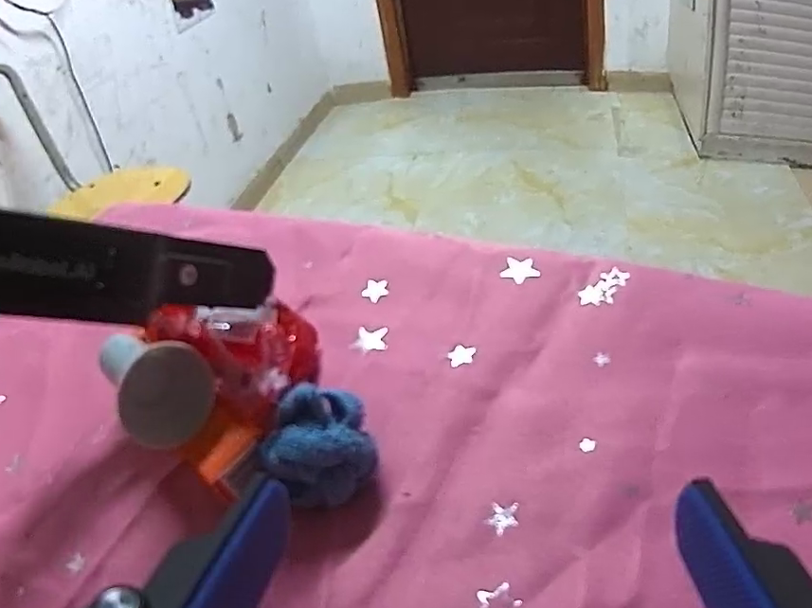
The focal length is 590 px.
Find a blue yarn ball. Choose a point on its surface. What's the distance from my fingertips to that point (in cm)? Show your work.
Where the fingertips would meet: at (486, 501), depth ≈ 12.9 cm
Blue yarn ball: at (320, 451), depth ≈ 16.0 cm
Forward = object depth - fingertip depth = 16.0 - 12.9 = 3.1 cm
Right of the fingertips ≈ -4.7 cm
Down from the fingertips ≈ -0.5 cm
Distance = √(forward² + right² + down²) = √(3.1² + (-4.7)² + (-0.5)²) = 5.7 cm
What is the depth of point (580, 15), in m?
2.056
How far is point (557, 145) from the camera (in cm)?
190.1
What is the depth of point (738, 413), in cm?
18.2
